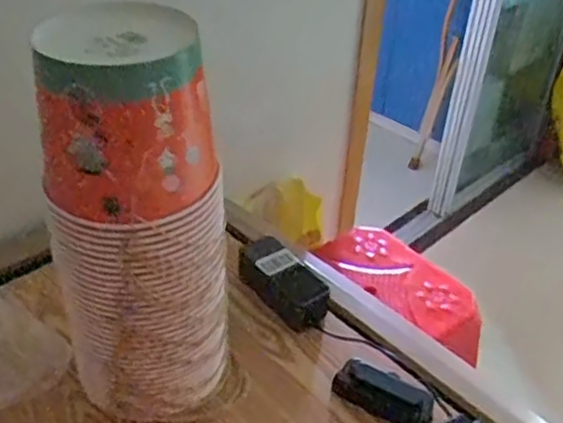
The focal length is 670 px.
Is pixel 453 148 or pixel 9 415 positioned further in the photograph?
pixel 453 148

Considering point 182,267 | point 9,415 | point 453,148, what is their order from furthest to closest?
point 453,148 → point 9,415 → point 182,267

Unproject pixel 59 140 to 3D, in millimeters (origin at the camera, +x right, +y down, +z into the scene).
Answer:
(-176, -56, 528)

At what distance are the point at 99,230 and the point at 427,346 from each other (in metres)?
0.442

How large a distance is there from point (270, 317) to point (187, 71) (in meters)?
0.379

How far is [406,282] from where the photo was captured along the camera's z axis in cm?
115.1

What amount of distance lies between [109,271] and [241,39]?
126.4 cm

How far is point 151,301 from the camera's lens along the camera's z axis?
1.950 ft

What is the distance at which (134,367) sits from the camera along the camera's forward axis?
648mm

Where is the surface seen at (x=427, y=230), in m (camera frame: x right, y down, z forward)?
(0.472, 0.062, 2.161)

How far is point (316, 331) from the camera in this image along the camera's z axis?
0.803m

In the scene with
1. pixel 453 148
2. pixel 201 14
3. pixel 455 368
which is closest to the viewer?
pixel 455 368

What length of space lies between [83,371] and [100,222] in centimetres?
26.2

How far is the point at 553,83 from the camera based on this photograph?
2290 millimetres

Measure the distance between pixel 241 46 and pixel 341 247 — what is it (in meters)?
0.802

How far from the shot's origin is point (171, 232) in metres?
0.564

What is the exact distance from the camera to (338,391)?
2.437 feet

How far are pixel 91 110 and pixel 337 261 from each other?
75.1cm

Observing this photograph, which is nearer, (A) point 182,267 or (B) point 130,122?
(B) point 130,122

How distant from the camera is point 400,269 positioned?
3.843 feet

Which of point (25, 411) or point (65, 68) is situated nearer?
point (65, 68)

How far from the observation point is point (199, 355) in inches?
26.40

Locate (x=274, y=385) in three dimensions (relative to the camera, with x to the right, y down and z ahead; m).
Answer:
(-0.008, 0.196, 0.749)
